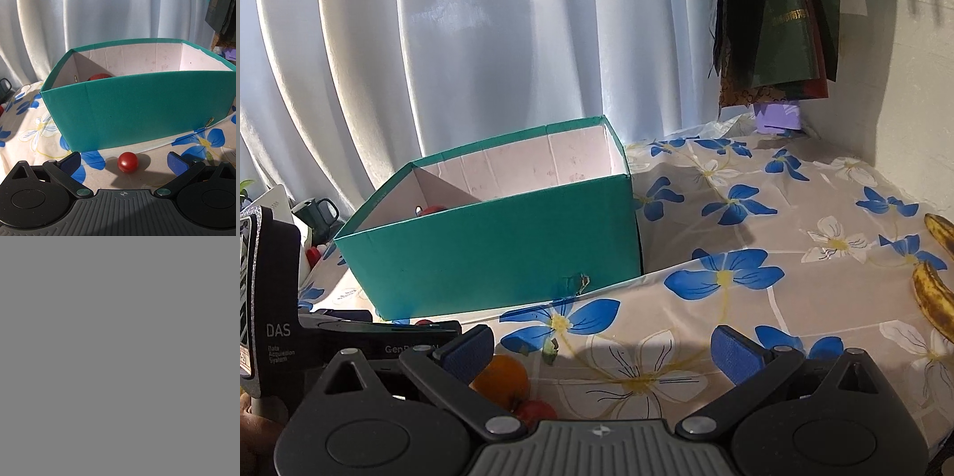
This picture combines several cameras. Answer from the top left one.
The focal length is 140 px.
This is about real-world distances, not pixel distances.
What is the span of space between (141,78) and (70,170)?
10.8 cm

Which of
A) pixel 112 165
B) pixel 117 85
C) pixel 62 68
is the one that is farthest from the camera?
pixel 62 68

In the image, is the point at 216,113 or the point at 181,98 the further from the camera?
the point at 216,113

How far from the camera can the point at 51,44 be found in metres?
0.356

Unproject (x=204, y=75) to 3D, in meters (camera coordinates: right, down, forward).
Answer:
(0.100, -0.051, 0.129)

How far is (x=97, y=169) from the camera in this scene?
0.173 m

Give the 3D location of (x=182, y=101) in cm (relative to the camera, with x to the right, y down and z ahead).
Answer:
(7.7, -2.0, 15.1)

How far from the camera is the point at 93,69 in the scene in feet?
1.034

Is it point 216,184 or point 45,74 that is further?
point 45,74

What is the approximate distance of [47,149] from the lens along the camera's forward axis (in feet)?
0.666

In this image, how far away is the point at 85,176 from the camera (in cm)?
16.6

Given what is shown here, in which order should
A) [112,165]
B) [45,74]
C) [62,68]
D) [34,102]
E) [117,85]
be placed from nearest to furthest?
[117,85], [112,165], [62,68], [34,102], [45,74]

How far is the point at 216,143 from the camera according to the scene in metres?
0.175

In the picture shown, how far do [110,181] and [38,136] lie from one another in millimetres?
164

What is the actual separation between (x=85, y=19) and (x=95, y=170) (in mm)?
415

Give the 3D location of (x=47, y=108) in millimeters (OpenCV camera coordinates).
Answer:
(-77, -11, 135)

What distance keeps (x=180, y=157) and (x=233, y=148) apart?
0.146 metres

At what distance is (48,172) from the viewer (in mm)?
80

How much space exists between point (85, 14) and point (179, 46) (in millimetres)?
292

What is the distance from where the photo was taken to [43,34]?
1.046 feet

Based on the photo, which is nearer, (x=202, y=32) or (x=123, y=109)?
(x=123, y=109)

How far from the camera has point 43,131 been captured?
0.768 ft

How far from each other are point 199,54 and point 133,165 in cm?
27.1
